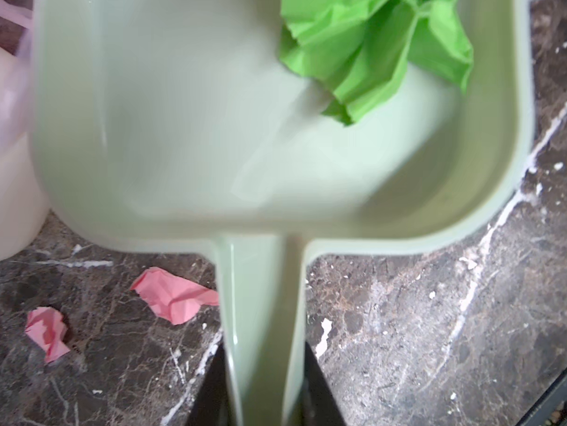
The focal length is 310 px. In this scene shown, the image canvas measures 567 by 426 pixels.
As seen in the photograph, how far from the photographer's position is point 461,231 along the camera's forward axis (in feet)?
0.234

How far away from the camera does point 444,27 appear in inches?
3.28

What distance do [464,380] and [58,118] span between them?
317 mm

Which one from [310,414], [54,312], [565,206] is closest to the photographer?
[310,414]

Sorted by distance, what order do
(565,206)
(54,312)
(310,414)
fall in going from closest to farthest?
1. (310,414)
2. (565,206)
3. (54,312)

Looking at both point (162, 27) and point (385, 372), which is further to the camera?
point (385, 372)

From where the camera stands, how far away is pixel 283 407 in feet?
0.249

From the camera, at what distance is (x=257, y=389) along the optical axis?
7.7 cm

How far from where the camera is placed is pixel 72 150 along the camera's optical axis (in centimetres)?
8.3

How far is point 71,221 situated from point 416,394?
0.290m

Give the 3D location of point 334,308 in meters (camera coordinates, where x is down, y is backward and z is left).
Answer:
(0.075, -0.286, -0.043)

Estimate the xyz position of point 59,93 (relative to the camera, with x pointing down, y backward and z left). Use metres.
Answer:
(-0.030, -0.080, 0.061)

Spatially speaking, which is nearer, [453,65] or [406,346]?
[453,65]

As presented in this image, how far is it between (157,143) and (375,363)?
10.09 inches

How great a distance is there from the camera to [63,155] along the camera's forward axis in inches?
3.16

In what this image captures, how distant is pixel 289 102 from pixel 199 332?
0.836 feet

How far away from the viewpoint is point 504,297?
0.274 meters

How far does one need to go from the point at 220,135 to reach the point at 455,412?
289 mm

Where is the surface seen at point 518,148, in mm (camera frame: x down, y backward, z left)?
(-13, -69, -49)

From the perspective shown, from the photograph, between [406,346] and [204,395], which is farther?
[406,346]

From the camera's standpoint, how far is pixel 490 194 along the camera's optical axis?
0.071m

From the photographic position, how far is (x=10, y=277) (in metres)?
0.316

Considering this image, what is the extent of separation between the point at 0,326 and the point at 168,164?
0.355 metres
